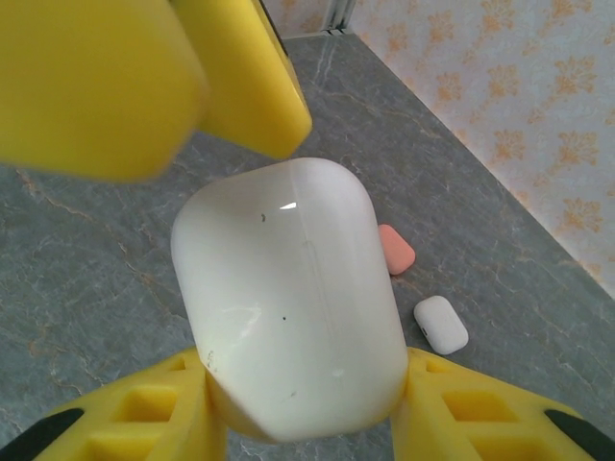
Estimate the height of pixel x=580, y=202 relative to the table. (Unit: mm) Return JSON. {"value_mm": 48}
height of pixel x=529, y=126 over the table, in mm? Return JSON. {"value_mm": 78}
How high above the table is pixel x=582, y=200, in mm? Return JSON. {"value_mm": 53}
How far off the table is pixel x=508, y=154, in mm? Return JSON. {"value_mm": 25}
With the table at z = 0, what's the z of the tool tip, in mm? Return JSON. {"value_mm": 260}
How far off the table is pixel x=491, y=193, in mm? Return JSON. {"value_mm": 0}
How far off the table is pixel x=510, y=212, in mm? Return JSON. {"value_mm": 0}
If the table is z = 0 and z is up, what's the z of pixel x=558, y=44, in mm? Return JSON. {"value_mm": 177}
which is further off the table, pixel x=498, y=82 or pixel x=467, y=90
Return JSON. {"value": "pixel x=498, y=82"}
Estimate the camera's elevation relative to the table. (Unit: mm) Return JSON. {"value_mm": 353}
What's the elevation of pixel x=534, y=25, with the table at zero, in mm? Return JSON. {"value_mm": 177}
